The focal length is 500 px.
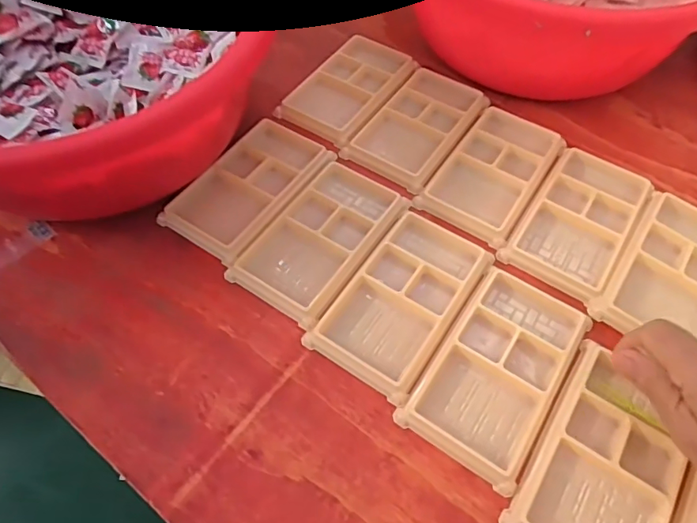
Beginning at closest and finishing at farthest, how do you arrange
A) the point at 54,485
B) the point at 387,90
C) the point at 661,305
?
1. the point at 661,305
2. the point at 387,90
3. the point at 54,485

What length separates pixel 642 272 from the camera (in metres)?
0.367

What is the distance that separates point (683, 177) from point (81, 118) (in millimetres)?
478

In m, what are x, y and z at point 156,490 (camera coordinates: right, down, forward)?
(-0.112, 0.134, 0.292)

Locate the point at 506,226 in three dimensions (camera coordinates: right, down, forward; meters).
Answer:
(0.123, -0.027, 0.387)

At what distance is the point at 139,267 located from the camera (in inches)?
14.66

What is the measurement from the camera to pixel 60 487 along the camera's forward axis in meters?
0.926

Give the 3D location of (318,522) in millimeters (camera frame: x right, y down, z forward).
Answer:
(-17, 150, 285)

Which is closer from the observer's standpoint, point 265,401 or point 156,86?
point 265,401

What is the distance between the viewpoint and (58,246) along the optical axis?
0.381 metres

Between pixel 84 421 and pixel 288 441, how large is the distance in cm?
12.7

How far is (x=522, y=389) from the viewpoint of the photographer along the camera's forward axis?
1.056 ft

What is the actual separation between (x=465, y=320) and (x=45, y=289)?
0.985 ft

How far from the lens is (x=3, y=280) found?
363mm

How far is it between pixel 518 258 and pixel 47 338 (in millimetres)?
338

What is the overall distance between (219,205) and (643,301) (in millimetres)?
329

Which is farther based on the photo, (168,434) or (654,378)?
(168,434)

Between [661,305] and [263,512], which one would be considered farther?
[661,305]

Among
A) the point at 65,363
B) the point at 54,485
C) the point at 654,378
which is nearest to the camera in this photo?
the point at 654,378

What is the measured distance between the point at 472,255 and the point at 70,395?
28.9 cm

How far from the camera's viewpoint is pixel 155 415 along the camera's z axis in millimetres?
314

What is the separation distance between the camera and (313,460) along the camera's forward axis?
303 mm

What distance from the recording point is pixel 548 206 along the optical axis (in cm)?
39.6
